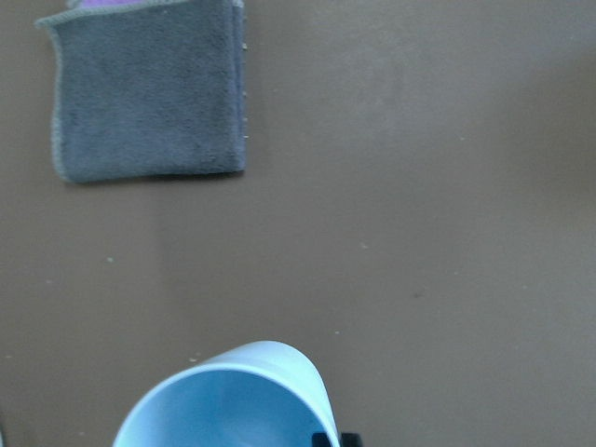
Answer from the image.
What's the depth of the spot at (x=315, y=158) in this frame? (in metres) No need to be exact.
0.28 metres or so.
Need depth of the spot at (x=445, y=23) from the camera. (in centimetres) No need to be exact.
Estimated at 28 centimetres.
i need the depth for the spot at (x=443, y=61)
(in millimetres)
278 millimetres.
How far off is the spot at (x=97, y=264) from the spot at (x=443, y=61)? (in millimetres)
About 262 millimetres.
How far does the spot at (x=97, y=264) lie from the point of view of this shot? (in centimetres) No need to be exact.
That's 28 centimetres.
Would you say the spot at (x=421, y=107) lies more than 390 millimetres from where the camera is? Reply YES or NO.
NO
